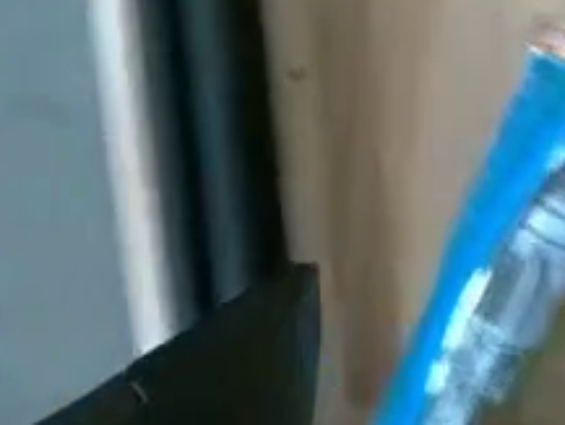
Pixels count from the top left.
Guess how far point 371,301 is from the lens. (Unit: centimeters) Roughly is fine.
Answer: about 18cm
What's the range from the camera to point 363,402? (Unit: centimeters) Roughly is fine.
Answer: about 18cm
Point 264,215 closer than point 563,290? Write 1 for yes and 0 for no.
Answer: 0
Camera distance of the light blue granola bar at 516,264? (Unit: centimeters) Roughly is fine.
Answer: about 14cm
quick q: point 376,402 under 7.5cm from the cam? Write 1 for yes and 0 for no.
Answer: 0
